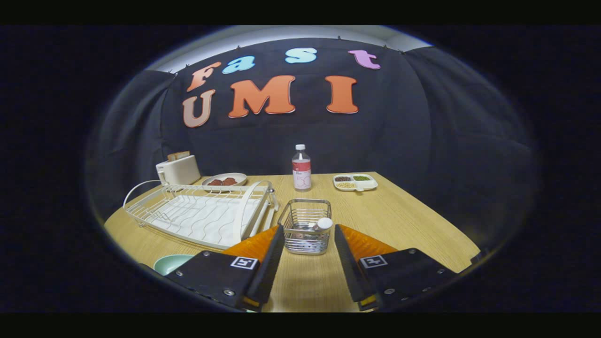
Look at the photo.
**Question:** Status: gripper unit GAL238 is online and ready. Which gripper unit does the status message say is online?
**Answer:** GAL238

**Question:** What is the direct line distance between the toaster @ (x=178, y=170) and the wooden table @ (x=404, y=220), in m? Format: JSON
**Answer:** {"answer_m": 0.816}

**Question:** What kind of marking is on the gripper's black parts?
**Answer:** Black-and-white square markers

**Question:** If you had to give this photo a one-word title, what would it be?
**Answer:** Tabletop

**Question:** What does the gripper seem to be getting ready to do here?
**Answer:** Handle items in the basket

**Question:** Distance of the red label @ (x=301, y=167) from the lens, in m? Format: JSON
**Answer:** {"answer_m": 0.496}

